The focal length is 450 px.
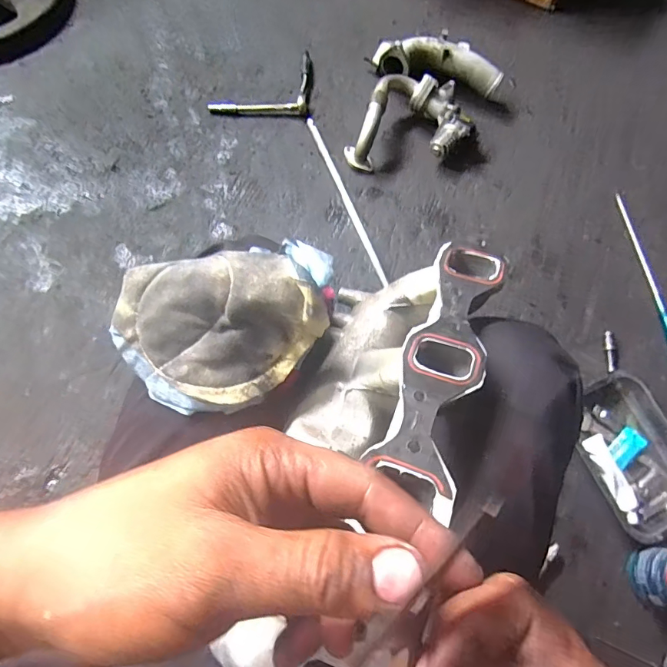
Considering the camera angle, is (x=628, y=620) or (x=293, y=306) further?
(x=628, y=620)

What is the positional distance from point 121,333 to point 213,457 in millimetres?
228

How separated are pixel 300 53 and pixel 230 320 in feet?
3.368

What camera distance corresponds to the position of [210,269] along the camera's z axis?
33.4cm

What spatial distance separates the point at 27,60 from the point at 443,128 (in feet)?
3.301

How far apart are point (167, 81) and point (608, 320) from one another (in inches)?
43.65

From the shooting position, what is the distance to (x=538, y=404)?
1.119 feet

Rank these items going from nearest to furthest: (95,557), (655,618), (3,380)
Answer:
(95,557) < (655,618) < (3,380)

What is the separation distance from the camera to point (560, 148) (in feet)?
3.385

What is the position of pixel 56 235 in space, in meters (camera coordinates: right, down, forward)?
(-0.556, -0.197, 0.905)

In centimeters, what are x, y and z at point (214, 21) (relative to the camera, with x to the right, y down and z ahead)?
(-30.4, -79.5, 114.7)

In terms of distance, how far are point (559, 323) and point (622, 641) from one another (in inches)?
20.98

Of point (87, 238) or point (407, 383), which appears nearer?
point (407, 383)

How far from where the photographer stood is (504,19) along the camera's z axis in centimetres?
121.5

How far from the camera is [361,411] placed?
0.362 m

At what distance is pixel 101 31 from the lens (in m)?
1.120

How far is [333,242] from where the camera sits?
923 mm

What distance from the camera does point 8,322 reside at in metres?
0.826

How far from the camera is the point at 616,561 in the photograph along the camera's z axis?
72.7 cm

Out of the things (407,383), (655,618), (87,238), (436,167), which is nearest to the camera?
(407,383)

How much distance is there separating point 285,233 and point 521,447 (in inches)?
27.64

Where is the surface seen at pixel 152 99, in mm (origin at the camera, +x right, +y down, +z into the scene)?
(-416, -539, 1038)

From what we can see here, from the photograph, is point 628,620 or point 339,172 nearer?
point 628,620
